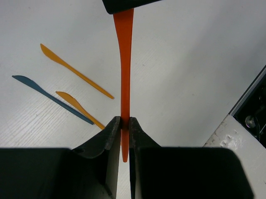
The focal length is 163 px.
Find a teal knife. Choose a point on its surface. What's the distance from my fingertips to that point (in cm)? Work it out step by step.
Where the fingertips would meet: at (125, 120), depth: about 14.9 cm
Teal knife: at (49, 98), depth: about 32.5 cm
Forward = object depth - fingertip depth = 32.5 - 14.9 = 17.6 cm
Right of the fingertips: about -15.8 cm
Down from the fingertips: about -2.3 cm
Total distance = sqrt(forward^2 + right^2 + down^2) = sqrt(17.6^2 + (-15.8)^2 + (-2.3)^2) = 23.8 cm
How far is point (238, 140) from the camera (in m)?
0.371
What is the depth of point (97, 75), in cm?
34.3
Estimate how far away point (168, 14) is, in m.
0.380
